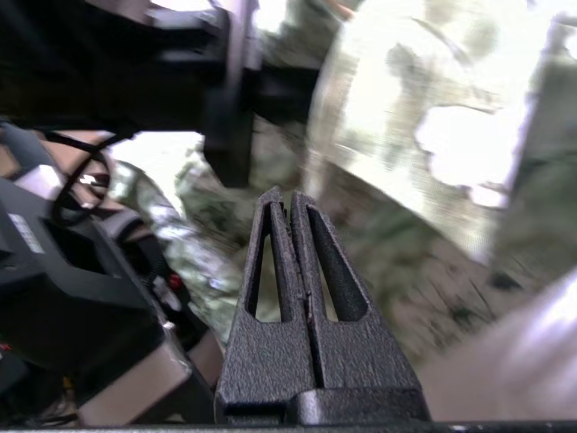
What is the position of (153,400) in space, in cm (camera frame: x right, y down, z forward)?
(-17.4, 23.6, 48.0)

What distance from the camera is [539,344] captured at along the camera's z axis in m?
0.46

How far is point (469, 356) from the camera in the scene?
1.535ft

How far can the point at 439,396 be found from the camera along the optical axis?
1.530 feet

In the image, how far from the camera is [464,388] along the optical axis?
464mm

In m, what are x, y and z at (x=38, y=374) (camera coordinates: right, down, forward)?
(-0.328, 0.208, 0.477)

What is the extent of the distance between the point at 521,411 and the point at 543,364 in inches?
2.32

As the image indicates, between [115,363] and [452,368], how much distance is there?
1.397 ft

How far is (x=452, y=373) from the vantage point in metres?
0.47

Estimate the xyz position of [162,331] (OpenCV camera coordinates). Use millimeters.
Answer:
(-172, 156, 511)

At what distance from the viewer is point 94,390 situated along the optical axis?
484mm

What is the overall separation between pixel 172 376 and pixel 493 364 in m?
0.39

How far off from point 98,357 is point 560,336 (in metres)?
0.57

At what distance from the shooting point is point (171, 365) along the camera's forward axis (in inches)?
19.42

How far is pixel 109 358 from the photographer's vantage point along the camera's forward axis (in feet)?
1.62

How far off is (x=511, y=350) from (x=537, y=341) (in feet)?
0.10

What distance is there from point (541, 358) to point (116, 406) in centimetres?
51.8

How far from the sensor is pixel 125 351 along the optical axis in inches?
19.68
